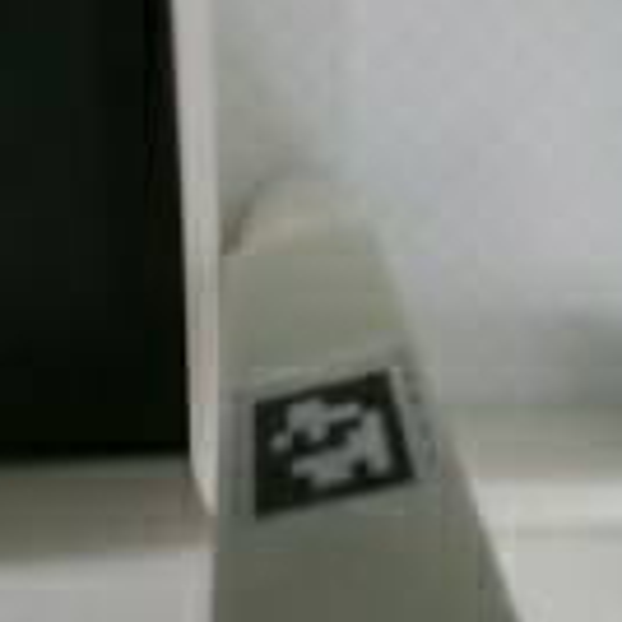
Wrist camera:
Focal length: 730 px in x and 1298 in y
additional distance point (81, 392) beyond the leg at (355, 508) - 94 millimetres
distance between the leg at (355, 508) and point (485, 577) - 17 millimetres
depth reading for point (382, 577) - 82 millimetres
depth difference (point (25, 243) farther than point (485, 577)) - 97 millimetres
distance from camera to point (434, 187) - 181 millimetres
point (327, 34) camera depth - 173 millimetres
